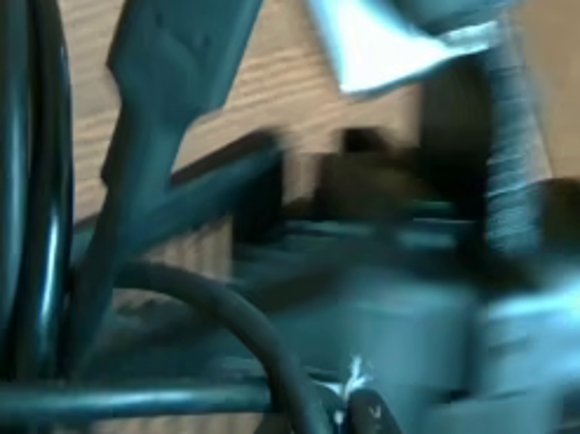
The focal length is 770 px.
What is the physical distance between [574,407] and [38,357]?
10.6 centimetres

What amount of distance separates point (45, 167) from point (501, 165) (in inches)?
3.44

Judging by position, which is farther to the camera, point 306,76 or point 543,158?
point 543,158

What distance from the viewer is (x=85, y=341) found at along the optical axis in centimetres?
13.6

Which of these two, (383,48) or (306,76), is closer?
(383,48)

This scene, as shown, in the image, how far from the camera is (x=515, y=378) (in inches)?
5.73

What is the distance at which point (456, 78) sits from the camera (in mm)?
150

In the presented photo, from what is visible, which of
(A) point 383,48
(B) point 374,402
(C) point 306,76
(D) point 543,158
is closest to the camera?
(B) point 374,402

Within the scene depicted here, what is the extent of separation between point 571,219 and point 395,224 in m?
0.045

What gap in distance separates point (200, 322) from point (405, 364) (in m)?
0.036

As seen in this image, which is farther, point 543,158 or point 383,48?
point 543,158

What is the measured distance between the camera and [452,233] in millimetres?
154

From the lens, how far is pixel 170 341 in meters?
0.133

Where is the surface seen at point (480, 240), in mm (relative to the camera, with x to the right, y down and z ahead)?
(39, 5, 154)

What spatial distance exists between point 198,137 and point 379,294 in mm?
435

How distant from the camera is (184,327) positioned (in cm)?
13.4

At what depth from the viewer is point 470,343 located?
0.461 feet

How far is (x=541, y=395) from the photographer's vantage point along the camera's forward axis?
0.149m

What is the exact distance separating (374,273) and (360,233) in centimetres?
1.7

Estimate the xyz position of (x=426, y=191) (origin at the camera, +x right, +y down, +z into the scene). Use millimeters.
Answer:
(30, -6, 165)

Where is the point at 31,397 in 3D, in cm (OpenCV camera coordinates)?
(-3.2, 2.3, 10.1)

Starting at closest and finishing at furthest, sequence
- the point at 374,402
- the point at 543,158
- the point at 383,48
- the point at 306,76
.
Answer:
the point at 374,402, the point at 383,48, the point at 306,76, the point at 543,158

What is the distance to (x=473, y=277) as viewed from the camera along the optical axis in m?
0.145
